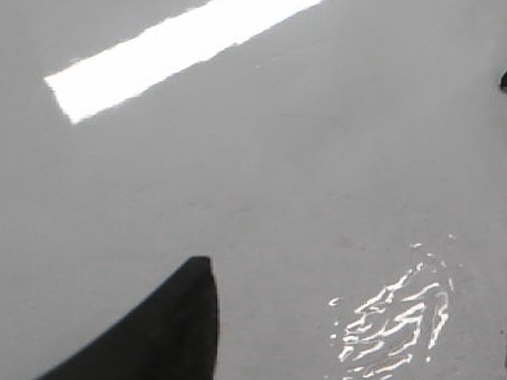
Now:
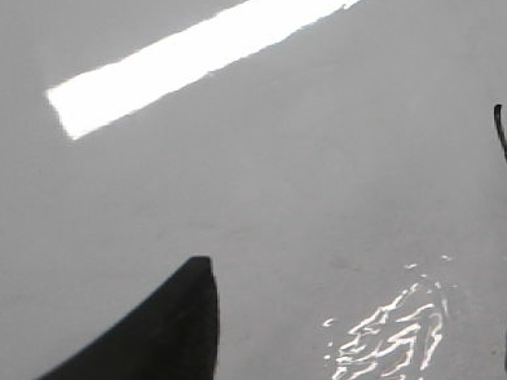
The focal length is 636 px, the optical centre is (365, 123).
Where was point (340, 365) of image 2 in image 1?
[347, 344]
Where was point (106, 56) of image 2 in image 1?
[106, 39]
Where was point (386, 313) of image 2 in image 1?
[391, 292]
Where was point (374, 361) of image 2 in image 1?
[381, 340]
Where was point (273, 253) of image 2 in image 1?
[277, 234]
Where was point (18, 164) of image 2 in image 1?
[20, 148]
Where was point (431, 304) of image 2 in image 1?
[437, 283]
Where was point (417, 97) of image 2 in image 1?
[419, 77]
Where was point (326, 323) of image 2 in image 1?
[332, 302]
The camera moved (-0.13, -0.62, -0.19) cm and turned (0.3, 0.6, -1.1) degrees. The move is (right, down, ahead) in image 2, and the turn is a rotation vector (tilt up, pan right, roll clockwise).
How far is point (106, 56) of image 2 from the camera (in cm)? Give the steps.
In image 1: (106, 39)
Lens distortion: small
Corrected for the turn = (106, 39) rotated by (-0.3, -0.6, 1.1) degrees = (100, 37)
Parallax in y = 37 - 56 = -19 px
Pixels from centre = 37 - 123 = -86 px
Depth = (focal length × move down - pixels from centre × move ahead) / parallax = (636 × (-0.62) - (-86) × (-0.19)) / (-19) = (-394.32 - 16.34) / (-19) = -410.66 / (-19) = 21.6 cm
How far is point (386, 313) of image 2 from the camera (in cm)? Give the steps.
In image 1: (391, 292)
Lens distortion: small
Corrected for the turn = (391, 292) rotated by (-0.3, -0.6, 1.1) degrees = (381, 296)
Parallax in y = 296 - 313 = -17 px
Pixels from centre = 296 - 123 = 173 px
Depth = (focal length × move down - pixels from centre × move ahead) / parallax = (636 × (-0.62) - 173 × (-0.19)) / (-17) = (-394.32 - (-32.87)) / (-17) = -361.45 / (-17) = 21.3 cm
